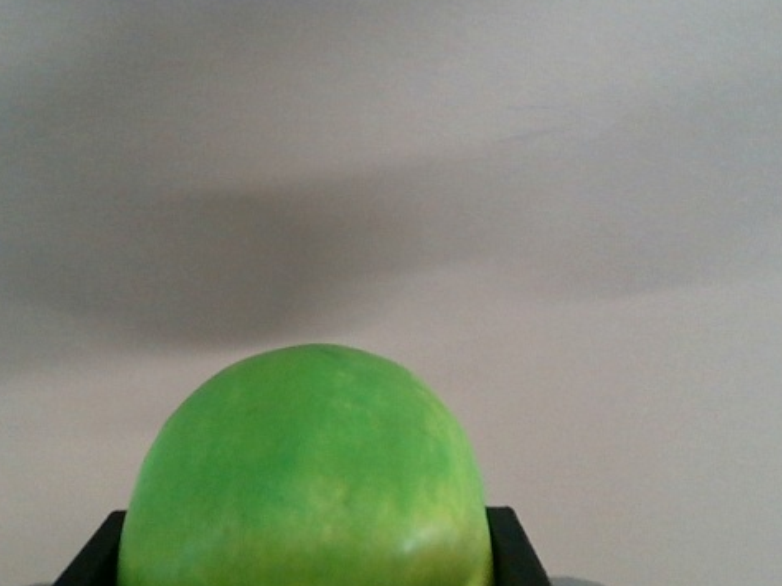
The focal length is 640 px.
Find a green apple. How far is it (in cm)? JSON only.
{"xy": [306, 538], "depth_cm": 11.1}
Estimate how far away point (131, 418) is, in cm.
31.7
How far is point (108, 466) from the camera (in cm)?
34.0
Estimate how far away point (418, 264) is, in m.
0.26
